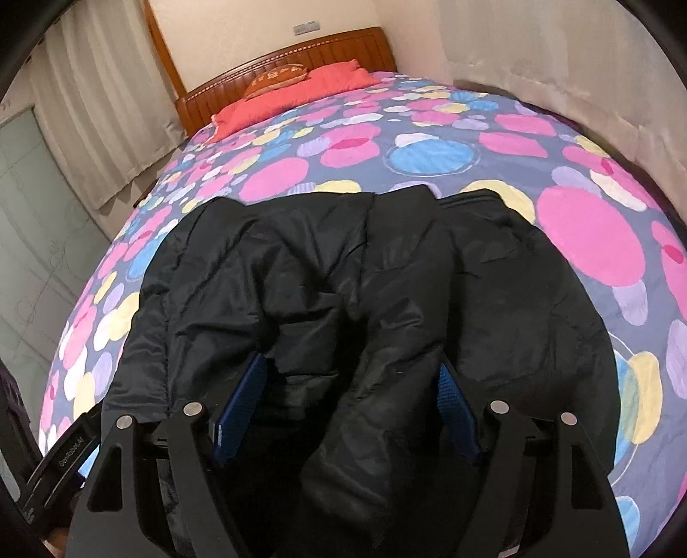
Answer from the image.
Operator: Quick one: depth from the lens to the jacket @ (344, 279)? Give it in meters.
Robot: 0.136
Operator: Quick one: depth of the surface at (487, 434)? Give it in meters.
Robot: 0.058
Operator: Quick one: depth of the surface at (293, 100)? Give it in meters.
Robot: 1.014
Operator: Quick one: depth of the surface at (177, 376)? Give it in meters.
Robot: 0.099
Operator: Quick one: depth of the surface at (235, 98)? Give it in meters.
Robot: 1.257
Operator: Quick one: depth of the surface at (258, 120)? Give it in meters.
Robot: 1.049
